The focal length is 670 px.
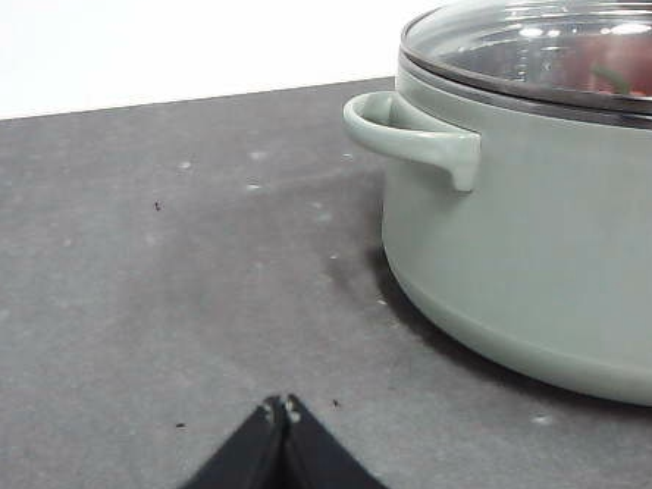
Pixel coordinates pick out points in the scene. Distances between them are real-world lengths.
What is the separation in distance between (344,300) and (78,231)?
21.2cm

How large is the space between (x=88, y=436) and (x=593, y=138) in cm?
24.0

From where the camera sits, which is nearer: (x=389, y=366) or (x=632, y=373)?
(x=632, y=373)

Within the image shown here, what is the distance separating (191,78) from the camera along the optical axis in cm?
76.2

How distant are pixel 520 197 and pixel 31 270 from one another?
31.0 cm

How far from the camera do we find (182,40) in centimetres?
74.1

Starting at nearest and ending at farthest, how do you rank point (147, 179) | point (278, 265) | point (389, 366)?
point (389, 366) → point (278, 265) → point (147, 179)

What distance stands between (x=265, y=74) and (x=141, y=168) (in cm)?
26.1

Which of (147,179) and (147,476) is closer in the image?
(147,476)

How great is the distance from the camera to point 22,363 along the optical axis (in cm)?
33.8

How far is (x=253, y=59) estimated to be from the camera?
776 millimetres

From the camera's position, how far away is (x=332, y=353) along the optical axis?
0.344 meters

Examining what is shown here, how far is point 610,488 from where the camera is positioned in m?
0.267

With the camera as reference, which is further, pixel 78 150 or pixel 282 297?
pixel 78 150

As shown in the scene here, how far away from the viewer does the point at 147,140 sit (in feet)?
2.113

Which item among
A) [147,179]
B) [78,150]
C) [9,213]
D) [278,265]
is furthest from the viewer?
[78,150]

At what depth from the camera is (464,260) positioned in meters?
0.298

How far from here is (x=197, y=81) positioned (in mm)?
766

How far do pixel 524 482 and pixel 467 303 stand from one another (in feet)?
0.259

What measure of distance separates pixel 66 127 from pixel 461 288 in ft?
1.710

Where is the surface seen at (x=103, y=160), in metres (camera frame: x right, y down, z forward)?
(-0.201, -0.076, 0.598)

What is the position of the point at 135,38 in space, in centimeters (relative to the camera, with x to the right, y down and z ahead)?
(-20.5, -22.2, 72.3)

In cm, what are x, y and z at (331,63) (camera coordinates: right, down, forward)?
(0.5, -21.4, 80.9)
